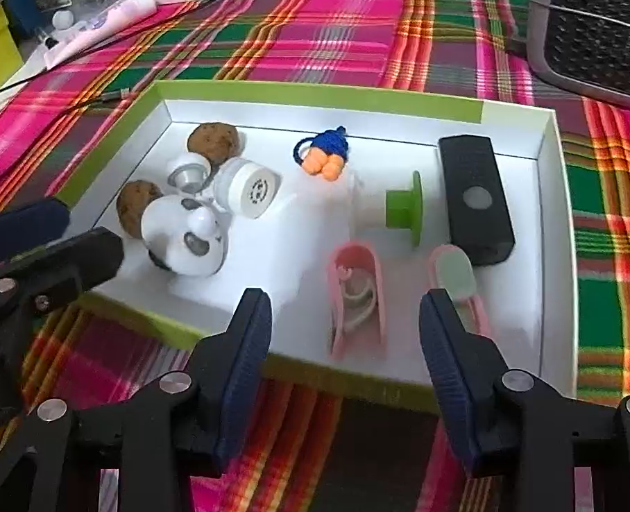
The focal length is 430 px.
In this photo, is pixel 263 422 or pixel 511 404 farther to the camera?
pixel 263 422

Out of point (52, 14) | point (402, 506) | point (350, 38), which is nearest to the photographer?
point (402, 506)

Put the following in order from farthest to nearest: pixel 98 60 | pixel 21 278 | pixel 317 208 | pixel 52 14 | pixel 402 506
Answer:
pixel 52 14, pixel 98 60, pixel 317 208, pixel 402 506, pixel 21 278

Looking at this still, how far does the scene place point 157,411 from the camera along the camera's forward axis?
7.4 cm

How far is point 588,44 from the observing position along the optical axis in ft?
0.65

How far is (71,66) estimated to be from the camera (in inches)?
14.43

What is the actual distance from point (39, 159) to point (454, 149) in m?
0.30

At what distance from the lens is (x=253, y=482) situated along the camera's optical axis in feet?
0.47

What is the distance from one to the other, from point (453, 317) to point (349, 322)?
0.06 meters

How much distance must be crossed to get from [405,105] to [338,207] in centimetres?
6.3

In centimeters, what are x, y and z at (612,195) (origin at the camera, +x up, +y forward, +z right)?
(2.7, 18.7, 15.9)

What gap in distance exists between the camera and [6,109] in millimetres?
346

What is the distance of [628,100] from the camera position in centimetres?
21.1

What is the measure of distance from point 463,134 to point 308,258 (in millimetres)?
95

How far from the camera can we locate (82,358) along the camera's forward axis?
179mm

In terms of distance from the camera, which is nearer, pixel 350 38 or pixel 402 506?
pixel 402 506

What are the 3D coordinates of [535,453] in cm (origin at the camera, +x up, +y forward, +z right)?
(-3.5, 6.0, 3.6)

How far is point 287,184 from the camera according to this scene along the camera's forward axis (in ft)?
0.73

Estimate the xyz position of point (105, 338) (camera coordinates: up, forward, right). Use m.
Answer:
(-0.042, 0.185, -0.099)

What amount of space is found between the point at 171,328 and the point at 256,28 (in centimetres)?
29.7

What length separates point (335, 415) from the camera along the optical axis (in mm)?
153

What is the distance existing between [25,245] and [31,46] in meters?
0.52

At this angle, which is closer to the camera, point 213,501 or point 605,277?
point 213,501
